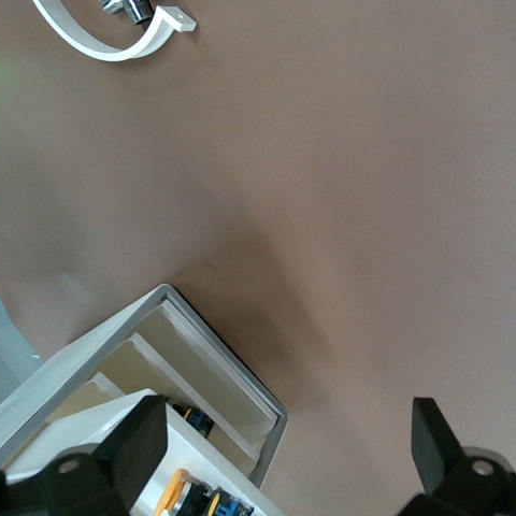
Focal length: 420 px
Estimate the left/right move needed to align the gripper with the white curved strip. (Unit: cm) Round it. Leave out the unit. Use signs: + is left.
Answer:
11
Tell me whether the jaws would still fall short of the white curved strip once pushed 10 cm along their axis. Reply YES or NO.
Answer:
YES
